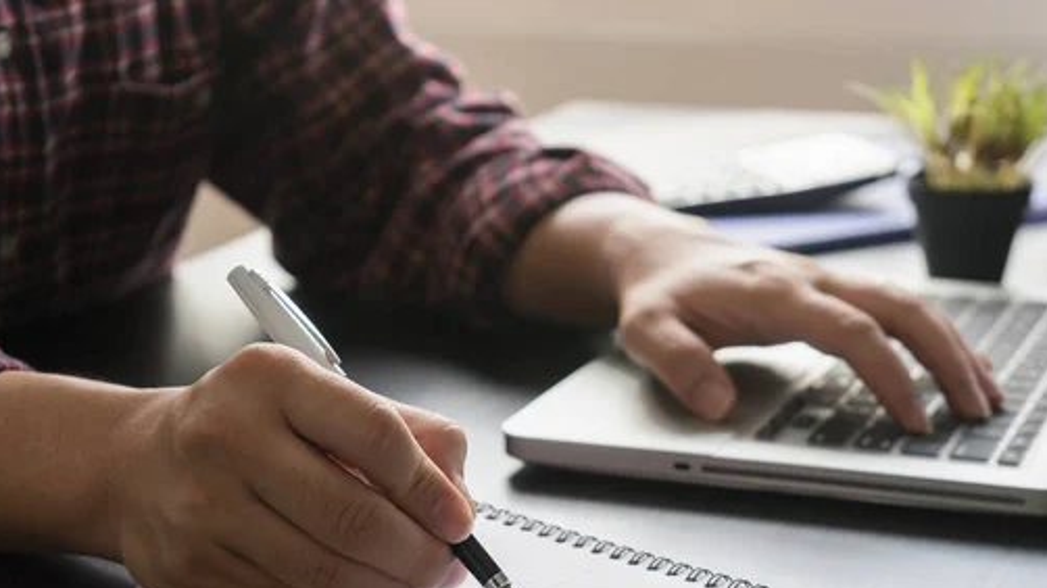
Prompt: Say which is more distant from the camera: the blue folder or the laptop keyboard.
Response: The blue folder.

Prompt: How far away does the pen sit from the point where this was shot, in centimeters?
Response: 92.2 cm.

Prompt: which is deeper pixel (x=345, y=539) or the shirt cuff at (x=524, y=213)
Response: The shirt cuff at (x=524, y=213).

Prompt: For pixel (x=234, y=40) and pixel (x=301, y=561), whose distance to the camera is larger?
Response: Pixel (x=234, y=40).

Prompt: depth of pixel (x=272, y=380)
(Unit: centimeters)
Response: 86.1 cm.

